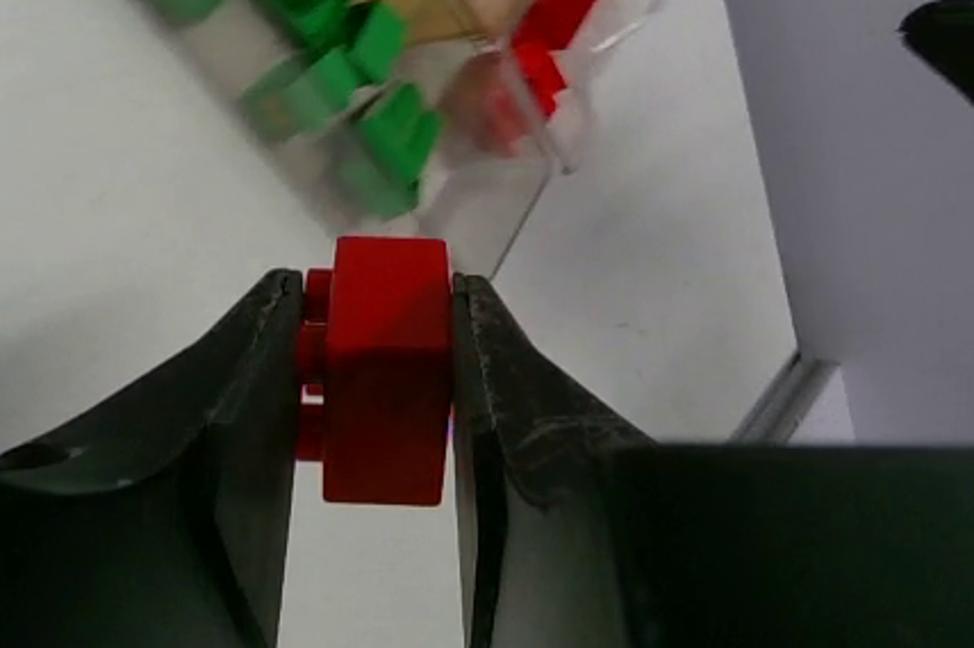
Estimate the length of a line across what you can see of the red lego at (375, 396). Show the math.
True span ≈ 4.0 cm
Edges: (375, 237), (375, 503)
Span in the image = 503 - 237 = 266 px
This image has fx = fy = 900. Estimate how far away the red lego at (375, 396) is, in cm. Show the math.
Depth = focal length × true span / span in the image = 900 × 4.0 / 266 = 13.5 cm
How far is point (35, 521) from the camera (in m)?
0.045
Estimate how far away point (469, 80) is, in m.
0.388
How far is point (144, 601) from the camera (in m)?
0.060
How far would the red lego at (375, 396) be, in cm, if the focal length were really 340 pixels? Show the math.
Depth = focal length × true span / span in the image = 340 × 4.0 / 266 = 5.1 cm
